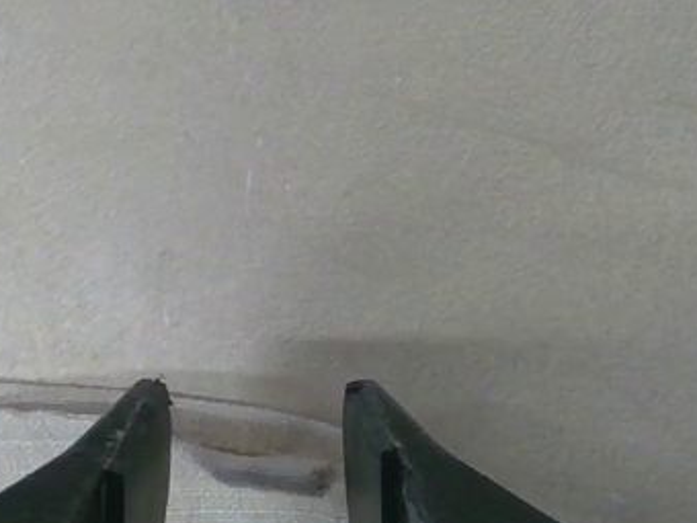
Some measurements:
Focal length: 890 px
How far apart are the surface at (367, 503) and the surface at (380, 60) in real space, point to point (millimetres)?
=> Roughly 85 millimeters
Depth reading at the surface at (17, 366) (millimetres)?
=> Roughly 182 millimeters
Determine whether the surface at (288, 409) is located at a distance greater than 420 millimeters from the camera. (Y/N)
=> N
